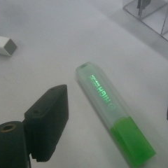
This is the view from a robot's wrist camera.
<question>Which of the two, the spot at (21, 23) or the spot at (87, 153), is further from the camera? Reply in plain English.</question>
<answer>I think the spot at (21, 23).</answer>
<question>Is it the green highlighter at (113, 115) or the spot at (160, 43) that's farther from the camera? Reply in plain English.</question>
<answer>The spot at (160, 43) is further away.</answer>
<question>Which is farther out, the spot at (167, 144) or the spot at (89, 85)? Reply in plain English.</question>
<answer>the spot at (89, 85)</answer>
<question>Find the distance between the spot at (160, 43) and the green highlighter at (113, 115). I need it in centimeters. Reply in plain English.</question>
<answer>My estimate is 12.0 cm.</answer>
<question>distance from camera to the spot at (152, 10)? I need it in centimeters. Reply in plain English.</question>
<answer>The spot at (152, 10) sits about 21.6 cm away.</answer>
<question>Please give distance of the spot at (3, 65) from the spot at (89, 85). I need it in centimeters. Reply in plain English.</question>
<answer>Looks like 13.7 cm.</answer>
